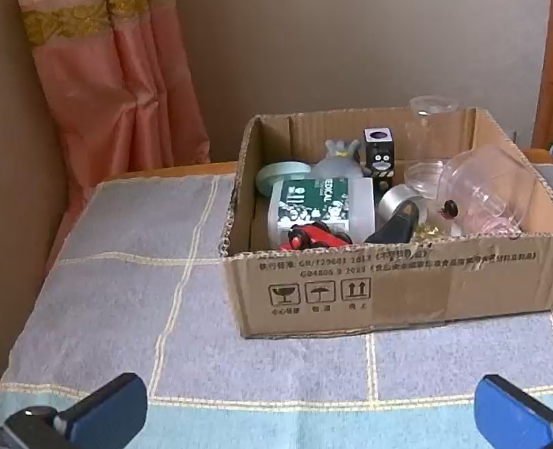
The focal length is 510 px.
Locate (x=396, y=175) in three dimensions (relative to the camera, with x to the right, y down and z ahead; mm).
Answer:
(126, -52, 521)

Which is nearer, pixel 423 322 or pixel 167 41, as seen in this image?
pixel 423 322

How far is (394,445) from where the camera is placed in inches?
11.07

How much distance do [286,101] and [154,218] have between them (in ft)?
2.062

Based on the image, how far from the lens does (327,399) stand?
31.6cm

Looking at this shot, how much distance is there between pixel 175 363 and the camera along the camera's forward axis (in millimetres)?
352

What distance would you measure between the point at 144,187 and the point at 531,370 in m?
0.435

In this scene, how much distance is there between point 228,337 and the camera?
36.8 cm

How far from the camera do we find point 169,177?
579 mm

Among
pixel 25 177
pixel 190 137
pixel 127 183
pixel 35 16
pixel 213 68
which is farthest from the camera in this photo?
pixel 213 68

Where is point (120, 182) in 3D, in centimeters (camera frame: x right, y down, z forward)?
(-18.4, -5.1, 57.5)

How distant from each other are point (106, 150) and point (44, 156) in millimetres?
106

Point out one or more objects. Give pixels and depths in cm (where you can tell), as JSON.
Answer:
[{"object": "open cardboard box", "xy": [385, 289], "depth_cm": 33.4}, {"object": "red toy car", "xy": [317, 236]}, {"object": "curtain", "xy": [100, 8], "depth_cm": 63.2}, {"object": "checked cloth", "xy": [195, 347], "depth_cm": 36.3}]

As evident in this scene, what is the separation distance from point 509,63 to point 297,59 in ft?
1.487

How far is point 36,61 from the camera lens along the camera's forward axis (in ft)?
2.230

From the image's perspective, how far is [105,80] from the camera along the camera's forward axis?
70.8 cm

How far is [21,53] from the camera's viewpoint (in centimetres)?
67.7

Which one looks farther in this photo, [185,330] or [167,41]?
[167,41]
